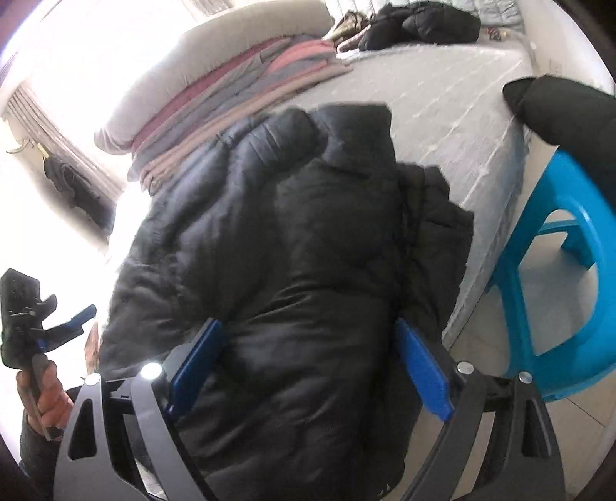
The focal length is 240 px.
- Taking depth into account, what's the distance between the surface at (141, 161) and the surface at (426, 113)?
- Approx. 97.5 cm.
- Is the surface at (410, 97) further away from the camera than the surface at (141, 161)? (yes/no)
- No.
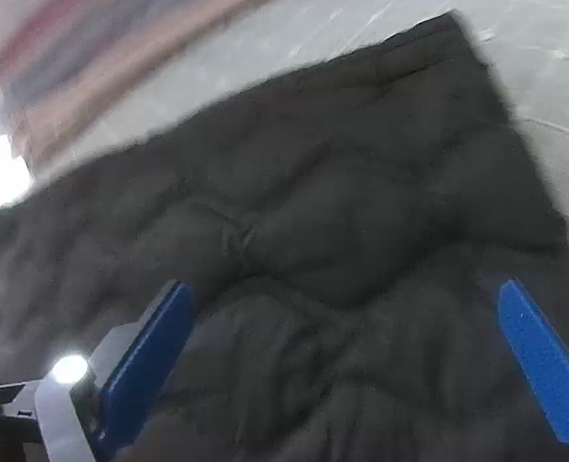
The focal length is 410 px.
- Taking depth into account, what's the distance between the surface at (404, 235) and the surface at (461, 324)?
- Approx. 5.0 cm.
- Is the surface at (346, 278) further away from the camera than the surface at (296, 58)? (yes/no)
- No.
